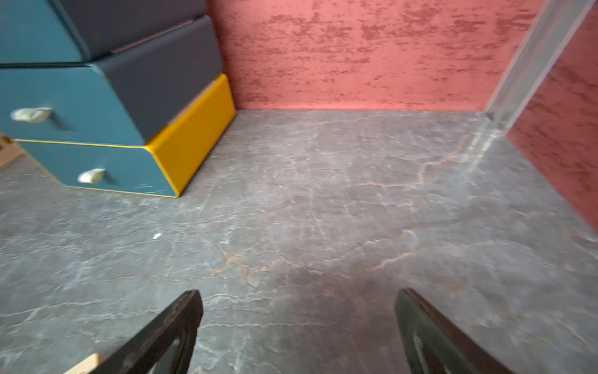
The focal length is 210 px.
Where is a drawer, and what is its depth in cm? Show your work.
Pixel: (81, 107)
Edge pixels: (101, 58), (123, 144)
Size in pixels = √((123 - 101)² + (144 - 58)²) = 89 px
Real size ≈ 7.7 cm
Distance = focal length × real size / size in pixels = 210 × 7.7 / 89 = 18.2 cm
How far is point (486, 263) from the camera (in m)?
0.191
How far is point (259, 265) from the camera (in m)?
0.204
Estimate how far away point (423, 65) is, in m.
0.368
